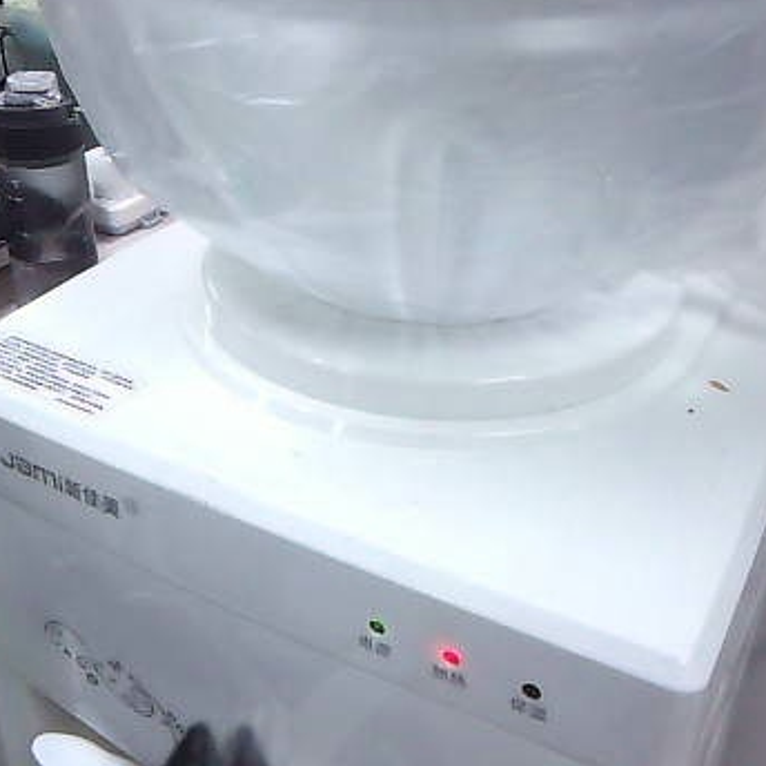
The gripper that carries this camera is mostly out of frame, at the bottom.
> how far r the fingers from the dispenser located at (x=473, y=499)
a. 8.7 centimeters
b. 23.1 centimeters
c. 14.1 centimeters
b.
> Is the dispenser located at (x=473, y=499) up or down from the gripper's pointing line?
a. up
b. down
b.
